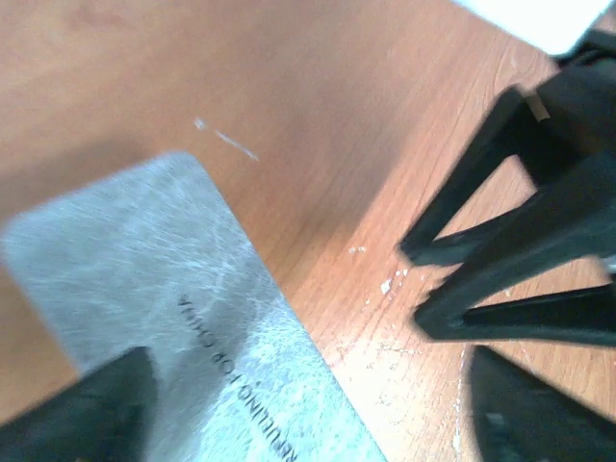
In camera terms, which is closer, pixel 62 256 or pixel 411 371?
pixel 62 256

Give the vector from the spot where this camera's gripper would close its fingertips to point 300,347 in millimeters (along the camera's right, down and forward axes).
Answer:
(-3, 7, 41)

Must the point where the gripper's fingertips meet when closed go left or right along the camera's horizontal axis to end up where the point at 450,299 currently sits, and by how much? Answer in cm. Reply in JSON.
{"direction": "right", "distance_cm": 4.6}

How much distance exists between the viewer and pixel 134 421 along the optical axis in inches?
3.25

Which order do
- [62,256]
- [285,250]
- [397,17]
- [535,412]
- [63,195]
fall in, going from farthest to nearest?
[397,17] → [285,250] → [63,195] → [62,256] → [535,412]

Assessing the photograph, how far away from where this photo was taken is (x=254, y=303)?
13.2 cm

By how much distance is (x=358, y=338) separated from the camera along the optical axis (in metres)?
0.19

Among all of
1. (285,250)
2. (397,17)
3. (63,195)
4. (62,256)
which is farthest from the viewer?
(397,17)

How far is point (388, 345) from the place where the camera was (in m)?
0.20

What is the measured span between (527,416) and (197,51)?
189 millimetres

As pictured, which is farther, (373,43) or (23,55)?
(373,43)

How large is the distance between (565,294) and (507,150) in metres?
0.06

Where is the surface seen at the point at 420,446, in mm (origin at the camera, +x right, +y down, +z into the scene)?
(59, 109, 191)

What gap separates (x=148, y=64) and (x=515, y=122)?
6.07 inches

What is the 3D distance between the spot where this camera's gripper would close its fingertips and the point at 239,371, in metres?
0.04

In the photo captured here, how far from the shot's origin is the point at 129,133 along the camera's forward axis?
0.16 meters

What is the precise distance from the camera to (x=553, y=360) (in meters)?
0.26

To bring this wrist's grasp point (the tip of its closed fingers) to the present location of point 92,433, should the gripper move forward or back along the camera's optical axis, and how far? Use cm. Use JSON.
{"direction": "back", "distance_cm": 2.8}

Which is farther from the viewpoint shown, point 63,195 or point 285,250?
point 285,250

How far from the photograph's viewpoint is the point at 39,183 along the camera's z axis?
0.14m

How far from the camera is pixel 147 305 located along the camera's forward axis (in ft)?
0.38

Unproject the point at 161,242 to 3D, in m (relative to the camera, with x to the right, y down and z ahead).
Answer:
(-0.046, 0.003, 0.121)

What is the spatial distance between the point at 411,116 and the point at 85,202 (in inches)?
7.71

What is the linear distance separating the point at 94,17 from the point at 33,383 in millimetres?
148

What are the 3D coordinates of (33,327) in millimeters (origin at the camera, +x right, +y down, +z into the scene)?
(-94, 33, 129)

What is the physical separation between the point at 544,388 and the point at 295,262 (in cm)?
12.3

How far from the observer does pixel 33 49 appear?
147 mm
